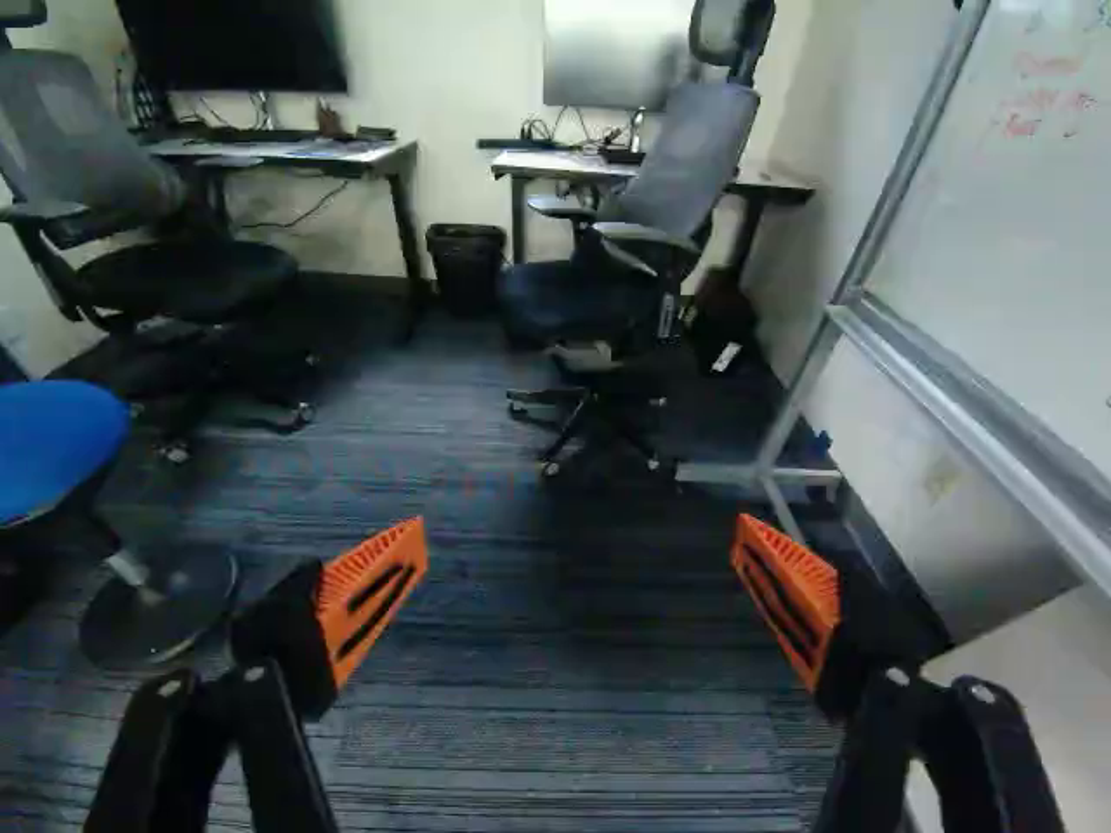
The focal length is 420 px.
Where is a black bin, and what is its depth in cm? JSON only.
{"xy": [464, 252], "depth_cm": 200.2}
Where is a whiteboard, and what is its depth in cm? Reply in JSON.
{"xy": [993, 261], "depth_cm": 62.3}
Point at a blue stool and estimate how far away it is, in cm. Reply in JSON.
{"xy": [164, 625], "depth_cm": 88.3}
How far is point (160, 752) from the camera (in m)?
0.082
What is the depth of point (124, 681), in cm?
85.6
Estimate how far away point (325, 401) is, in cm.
160.0
